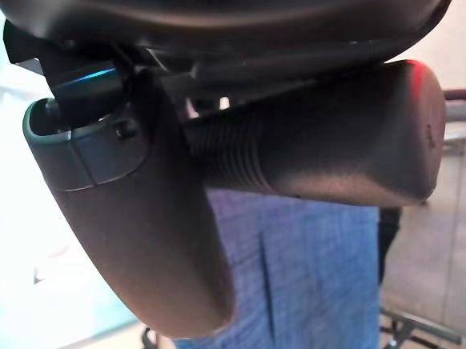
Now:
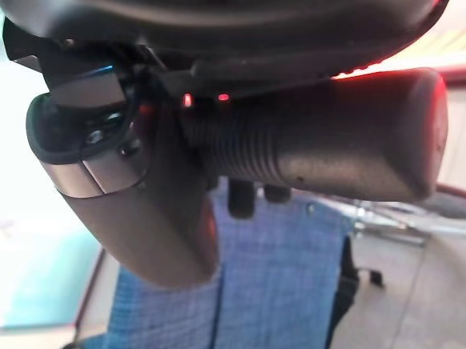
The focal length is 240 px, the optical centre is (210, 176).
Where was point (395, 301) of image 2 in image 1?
[439, 216]
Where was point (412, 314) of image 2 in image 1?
[460, 223]
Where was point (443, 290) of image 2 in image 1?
out of view
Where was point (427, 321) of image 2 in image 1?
out of view
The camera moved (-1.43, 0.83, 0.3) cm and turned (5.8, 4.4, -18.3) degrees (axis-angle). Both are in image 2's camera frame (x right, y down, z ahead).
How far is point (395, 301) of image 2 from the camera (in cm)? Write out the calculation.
In image 1: (439, 216)
Lens distortion: small
Corrected for the turn = (439, 216) rotated by (-5.8, -4.4, 18.3) degrees = (387, 303)
Parallax in x = 387 - 395 = -8 px, too small to triangulate
Depth by eye ~ 60.0 cm
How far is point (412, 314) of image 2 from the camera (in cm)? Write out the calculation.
In image 1: (460, 223)
Lens distortion: small
Corrected for the turn = (460, 223) rotated by (-5.8, -4.4, 18.3) degrees = (404, 316)
Parallax in x = 404 - 412 = -8 px, too small to triangulate
Depth by eye ~ 56.6 cm
